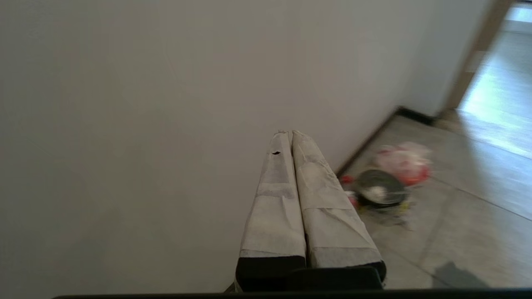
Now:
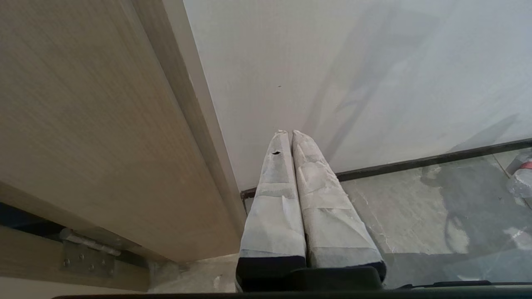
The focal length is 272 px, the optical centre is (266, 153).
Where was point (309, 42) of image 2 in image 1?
[221, 127]
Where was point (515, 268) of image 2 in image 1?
out of view
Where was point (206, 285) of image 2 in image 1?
out of view
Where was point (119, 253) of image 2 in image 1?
out of view
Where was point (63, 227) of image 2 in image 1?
out of view
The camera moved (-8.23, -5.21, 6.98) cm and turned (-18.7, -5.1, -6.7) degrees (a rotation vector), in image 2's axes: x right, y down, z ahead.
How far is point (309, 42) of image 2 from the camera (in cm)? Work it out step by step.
In image 1: (221, 127)
Lens distortion: small
Corrected for the turn = (221, 127) rotated by (18.7, 5.1, 6.7) degrees = (252, 28)
Parallax in x = 252 - 309 = -57 px
Pixels from centre = 252 - 266 = -14 px
Depth = (focal length · move right - pixels from centre · move ahead) / parallax = (272 · (-8.23) - (-14) · 6.98) / (-57) = (-2238.56 - (-97.72)) / (-57) = -2140.84 / (-57) = 37.6 cm
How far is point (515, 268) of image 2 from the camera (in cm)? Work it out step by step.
In image 1: out of view, so can't triangulate
Depth ≈ 68.9 cm
